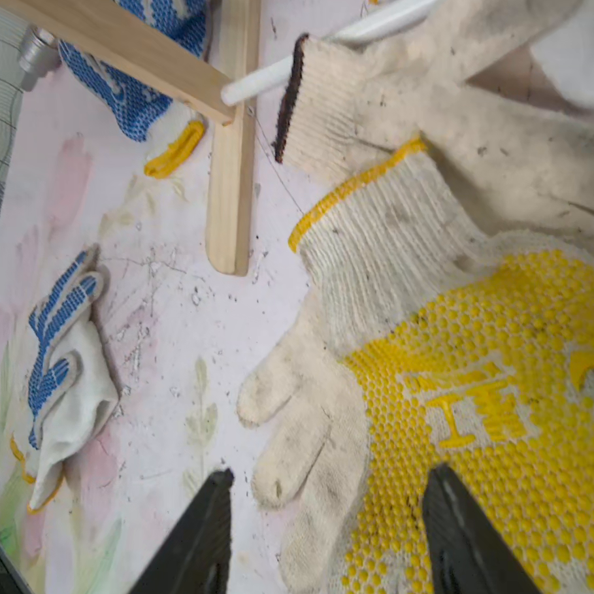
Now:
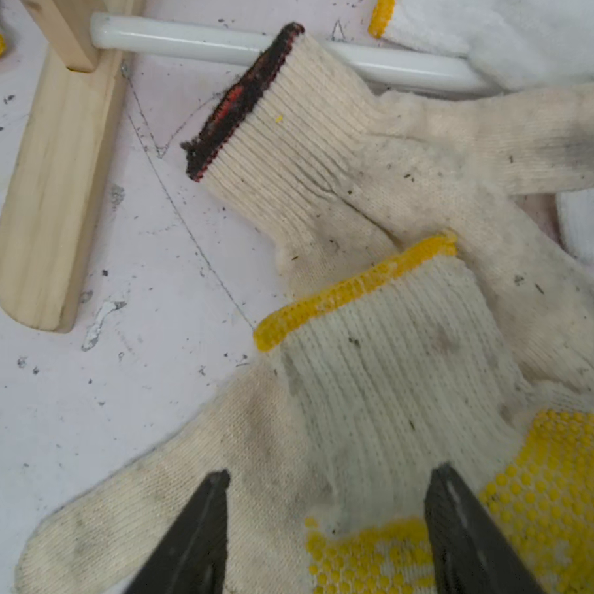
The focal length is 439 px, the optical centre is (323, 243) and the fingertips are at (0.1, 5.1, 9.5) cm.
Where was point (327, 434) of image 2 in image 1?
[328, 296]
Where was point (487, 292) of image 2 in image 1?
[459, 170]
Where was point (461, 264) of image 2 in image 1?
[423, 155]
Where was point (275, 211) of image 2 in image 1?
[322, 165]
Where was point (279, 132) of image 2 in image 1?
[312, 111]
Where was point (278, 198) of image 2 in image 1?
[322, 155]
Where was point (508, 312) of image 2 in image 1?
[484, 180]
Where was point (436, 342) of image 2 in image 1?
[390, 219]
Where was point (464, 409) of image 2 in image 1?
[418, 263]
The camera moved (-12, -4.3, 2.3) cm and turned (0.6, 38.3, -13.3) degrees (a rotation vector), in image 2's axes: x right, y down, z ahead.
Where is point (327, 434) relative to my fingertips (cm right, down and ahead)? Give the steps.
Same point in image 1: (328, 296)
Lens distortion: small
Without the rotation = (328, 296) rotated by (-0.6, -38.3, 13.3) degrees = (-31, 274)
Shift in x = -31 - 327 = -358 px
Pixels from centre = -31 - 323 = -354 px
Depth = (focal length * move right - pixels from centre * move ahead) / shift = (439 * (-12) - (-354) * 2.3) / (-358) = (-5268 - (-814.2)) / (-358) = -4453.8 / (-358) = 12.4 cm
Right of the camera ~ 0.1 cm
Down from the camera ~ 5.1 cm
From the fingertips = (right, down, depth) - fingertips = (0.1, 5.1, 12.4) - (0.1, 5.1, 9.5) = (0.0, 0.0, 2.9) cm
Between the fingers? no
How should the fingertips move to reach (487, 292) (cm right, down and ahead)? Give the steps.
Same point in image 1: (459, 170)
Lens distortion: small
Without the rotation = (459, 170) rotated by (-0.6, -38.3, 13.3) degrees = (170, 172)
Shift in x = 170 - 487 = -317 px
Pixels from centre = 170 - 323 = -153 px
Depth = (focal length * move right - pixels from centre * move ahead) / shift = (439 * (-12) - (-153) * 2.3) / (-317) = (-5268 - (-351.9)) / (-317) = -4916.1 / (-317) = 15.5 cm
Right of the camera = (x - centre x) * depth / focal length = (487 - 323) * 15.5 / 439 = 5.8 cm
Down from the camera = (y - centre y) * depth / focal length = (292 - 243) * 15.5 / 439 = 1.7 cm
From the fingertips = (right, down, depth) - fingertips = (5.8, 1.7, 15.5) - (0.1, 5.1, 9.5) = (5.7, -3.4, 6.0) cm
Between the fingers? no
